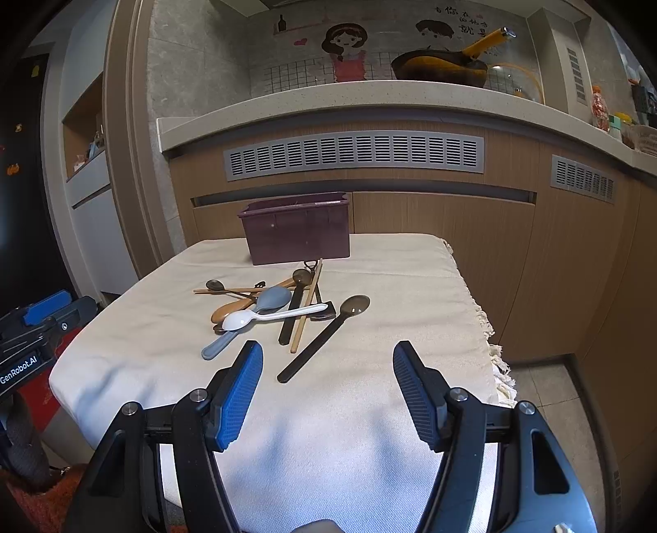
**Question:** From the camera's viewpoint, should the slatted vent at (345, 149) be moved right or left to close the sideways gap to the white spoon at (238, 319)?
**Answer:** left

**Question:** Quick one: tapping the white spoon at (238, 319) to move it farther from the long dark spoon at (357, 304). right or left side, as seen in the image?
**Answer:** right

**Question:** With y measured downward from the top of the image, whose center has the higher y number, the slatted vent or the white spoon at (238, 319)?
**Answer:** the white spoon

